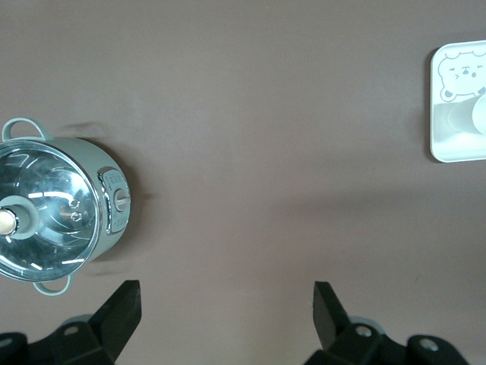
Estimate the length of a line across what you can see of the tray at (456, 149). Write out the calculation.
Real span ≈ 22.2 cm
Edge pixels: (457, 42), (457, 161)
Apparent span = 161 - 42 = 119 px
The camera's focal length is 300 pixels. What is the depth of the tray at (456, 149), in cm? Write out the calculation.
Distance from the camera = focal length × real span / apparent span = 300 × 22.2 / 119 = 56.0 cm
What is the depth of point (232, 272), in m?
0.63
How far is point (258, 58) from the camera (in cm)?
56.5
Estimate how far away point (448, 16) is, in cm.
54.6
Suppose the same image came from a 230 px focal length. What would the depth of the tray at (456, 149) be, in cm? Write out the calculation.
Distance from the camera = focal length × real span / apparent span = 230 × 22.2 / 119 = 42.9 cm
